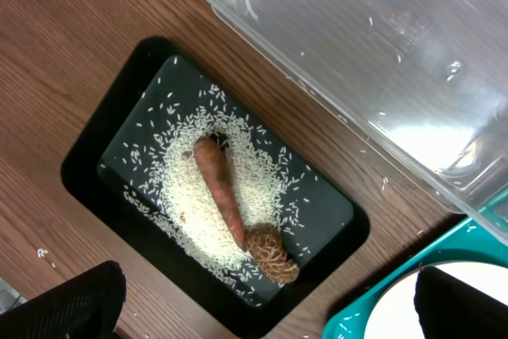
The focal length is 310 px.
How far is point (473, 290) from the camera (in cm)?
7.5
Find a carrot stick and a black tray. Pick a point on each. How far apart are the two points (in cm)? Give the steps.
Carrot stick: at (221, 192), depth ≈ 30.2 cm
Black tray: at (111, 141), depth ≈ 33.3 cm
Offset in the image plane ≈ 13.7 cm
Depth offset = 33.3 - 30.2 = 3.1 cm
Total distance = √(offset in the image plane² + depth offset²) = √(13.7² + 3.1²) = 14.0 cm
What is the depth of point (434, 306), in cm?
8.5
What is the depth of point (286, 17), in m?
0.283
